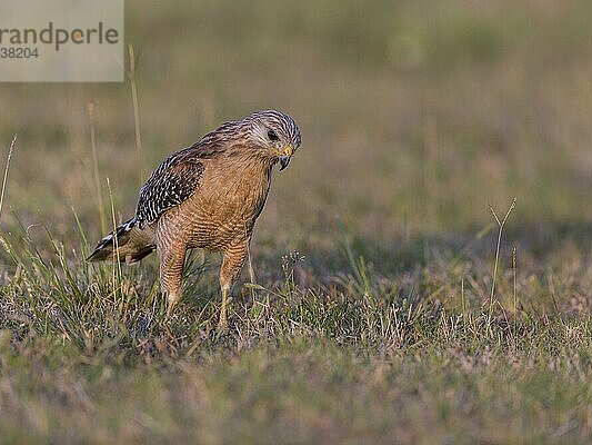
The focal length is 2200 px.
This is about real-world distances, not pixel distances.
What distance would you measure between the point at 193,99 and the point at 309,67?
4.74m

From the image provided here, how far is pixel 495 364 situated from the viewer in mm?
9799

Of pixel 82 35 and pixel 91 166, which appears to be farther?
pixel 82 35

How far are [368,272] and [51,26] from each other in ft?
45.9

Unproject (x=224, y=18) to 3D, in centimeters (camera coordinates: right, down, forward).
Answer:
(-105, -302, 3259)

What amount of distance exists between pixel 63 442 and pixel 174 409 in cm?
59

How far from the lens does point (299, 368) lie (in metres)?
9.19

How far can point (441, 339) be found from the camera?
10.8 m

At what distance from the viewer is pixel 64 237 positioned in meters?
14.7

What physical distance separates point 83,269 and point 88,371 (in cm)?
273

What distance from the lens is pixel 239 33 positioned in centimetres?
3178

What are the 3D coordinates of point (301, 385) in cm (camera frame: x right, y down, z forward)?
(2, 64, 870)

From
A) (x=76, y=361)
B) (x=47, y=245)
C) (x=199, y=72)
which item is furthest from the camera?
(x=199, y=72)

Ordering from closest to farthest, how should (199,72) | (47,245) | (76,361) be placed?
1. (76,361)
2. (47,245)
3. (199,72)

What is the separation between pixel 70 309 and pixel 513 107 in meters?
15.6

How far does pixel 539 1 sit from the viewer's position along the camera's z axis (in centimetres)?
3435

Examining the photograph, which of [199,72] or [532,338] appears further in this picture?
[199,72]

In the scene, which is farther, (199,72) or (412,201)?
(199,72)

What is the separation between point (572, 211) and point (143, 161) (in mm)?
4055

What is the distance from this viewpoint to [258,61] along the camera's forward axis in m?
29.6

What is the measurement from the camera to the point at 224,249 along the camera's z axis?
1205 cm

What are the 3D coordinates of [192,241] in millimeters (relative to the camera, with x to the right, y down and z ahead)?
(-554, 104, 11811)

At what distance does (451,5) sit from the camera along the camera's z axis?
110ft
